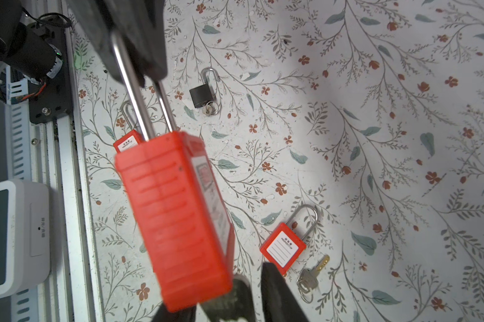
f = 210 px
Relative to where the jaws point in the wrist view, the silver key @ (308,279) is 16.3 centimeters down.
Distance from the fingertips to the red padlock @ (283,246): 18.8 centimeters.
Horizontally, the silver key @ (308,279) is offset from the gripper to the right.
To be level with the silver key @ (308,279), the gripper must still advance 10.7 centimeters.
